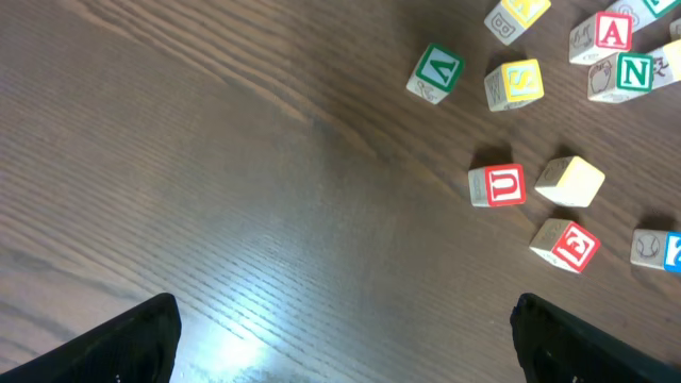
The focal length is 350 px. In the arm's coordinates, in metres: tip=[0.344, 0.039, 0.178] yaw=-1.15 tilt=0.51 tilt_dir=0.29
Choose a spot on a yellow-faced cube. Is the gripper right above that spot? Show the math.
Yellow-faced cube: pixel (514, 85)
Spot straight below the gripper: (325, 244)
Gap right in the image ~ 0.142 m
Gap up in the image ~ 0.125 m
Image right, in the arm's axes = (cos(yaw), sin(yaw)) = (cos(-1.15), sin(-1.15)) = (0.408, -0.913)
Image up, in the arm's axes = (-sin(yaw), cos(yaw)) = (0.913, 0.408)
Move = gap right * image right + gap up * image up = 0.142 * (0.408, -0.913) + 0.125 * (0.913, 0.408) = (0.172, -0.079) m
Target = tip + move = (0.344, 0.039) + (0.172, -0.079) = (0.516, -0.040) m
Distance to move = sqrt(0.172**2 + (-0.079)**2) = 0.189 m
Lined up (within 0.02 m)? 0.189 >= 0.02, so no
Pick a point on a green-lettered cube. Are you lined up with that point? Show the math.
Green-lettered cube: pixel (436, 73)
Spot straight below the gripper: (325, 244)
Gap right in the image ~ 0.082 m
Gap up in the image ~ 0.131 m
Image right, in the arm's axes = (cos(yaw), sin(yaw)) = (cos(-1.15), sin(-1.15)) = (0.408, -0.913)
Image up, in the arm's axes = (-sin(yaw), cos(yaw)) = (0.913, 0.408)
Move = gap right * image right + gap up * image up = 0.082 * (0.408, -0.913) + 0.131 * (0.913, 0.408) = (0.153, -0.021) m
Target = tip + move = (0.344, 0.039) + (0.153, -0.021) = (0.497, 0.018) m
Distance to move = sqrt(0.153**2 + (-0.021)**2) = 0.154 m
Lined up (within 0.02 m)? 0.154 >= 0.02, so no
